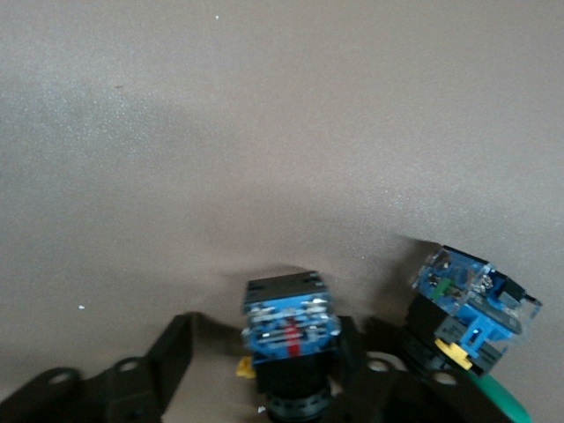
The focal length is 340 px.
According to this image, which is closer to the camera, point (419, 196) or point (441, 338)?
point (441, 338)

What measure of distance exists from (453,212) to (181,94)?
5.14 inches

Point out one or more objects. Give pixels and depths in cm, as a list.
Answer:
- green-capped button (471, 318): 12.3 cm

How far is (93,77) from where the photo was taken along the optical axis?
13.9 centimetres

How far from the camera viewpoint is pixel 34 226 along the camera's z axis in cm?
14.4

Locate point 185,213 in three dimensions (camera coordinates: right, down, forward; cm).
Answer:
(-4.3, -0.1, 14.7)

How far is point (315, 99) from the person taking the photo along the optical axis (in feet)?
0.48

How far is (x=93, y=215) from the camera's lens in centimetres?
14.5

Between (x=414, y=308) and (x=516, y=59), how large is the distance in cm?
11.8

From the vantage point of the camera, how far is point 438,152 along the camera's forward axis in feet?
0.50

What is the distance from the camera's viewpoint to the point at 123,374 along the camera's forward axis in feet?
0.36

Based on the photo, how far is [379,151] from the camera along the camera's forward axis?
5.90 inches

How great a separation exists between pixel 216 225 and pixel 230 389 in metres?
0.08

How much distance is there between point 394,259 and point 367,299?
22 mm

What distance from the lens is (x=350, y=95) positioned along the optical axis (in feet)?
0.48

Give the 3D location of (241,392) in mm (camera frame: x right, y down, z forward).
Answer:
(-20, 83, 159)

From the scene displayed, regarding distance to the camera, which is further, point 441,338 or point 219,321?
point 219,321
